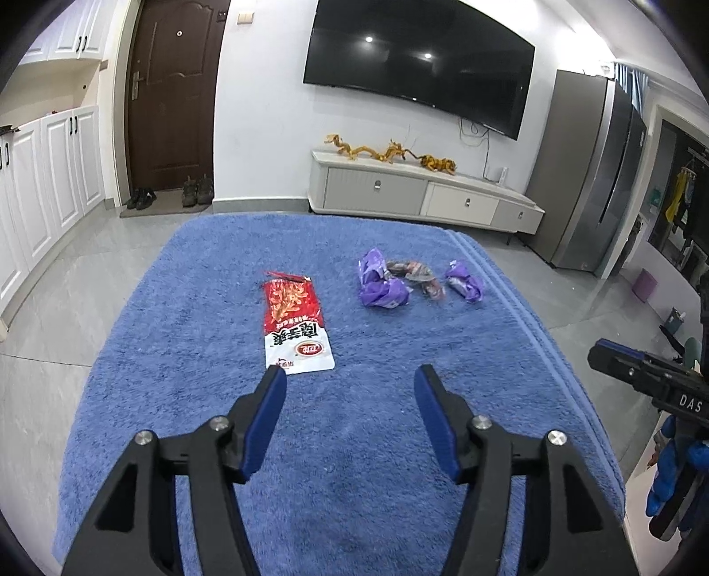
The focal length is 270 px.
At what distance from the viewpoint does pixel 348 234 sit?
46.0 cm

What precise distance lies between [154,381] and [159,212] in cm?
182.0

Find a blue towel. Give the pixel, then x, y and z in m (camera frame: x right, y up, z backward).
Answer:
[337, 443], at (-0.010, -0.114, -0.192)

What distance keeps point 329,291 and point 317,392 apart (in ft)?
0.465

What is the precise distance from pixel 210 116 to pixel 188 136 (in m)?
0.240

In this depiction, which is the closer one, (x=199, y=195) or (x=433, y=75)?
(x=433, y=75)

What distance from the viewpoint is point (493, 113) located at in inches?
53.53

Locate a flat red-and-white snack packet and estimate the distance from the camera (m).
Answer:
[296,326], 0.275 m

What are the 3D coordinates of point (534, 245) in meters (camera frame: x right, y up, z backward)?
(1.572, 0.450, -1.915)

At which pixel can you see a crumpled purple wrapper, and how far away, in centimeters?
(380, 286), 30.5 centimeters

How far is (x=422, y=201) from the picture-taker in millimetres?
1496

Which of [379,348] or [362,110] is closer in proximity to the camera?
[379,348]

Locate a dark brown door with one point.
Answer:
[171,93]

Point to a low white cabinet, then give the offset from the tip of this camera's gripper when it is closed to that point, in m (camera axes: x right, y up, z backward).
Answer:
(426, 197), offset (0.444, 0.626, -1.355)

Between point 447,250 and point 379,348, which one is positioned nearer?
point 379,348

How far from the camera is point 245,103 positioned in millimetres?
1137

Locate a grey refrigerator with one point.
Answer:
[590,177]

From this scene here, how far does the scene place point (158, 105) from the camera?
129.9cm

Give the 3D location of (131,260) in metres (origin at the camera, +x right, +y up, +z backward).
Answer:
(-1.136, 0.195, -1.069)

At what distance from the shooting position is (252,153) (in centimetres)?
134.8

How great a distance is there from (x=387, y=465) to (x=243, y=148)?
1640 mm

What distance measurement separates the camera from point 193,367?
0.220 metres

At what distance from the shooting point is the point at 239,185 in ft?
4.795
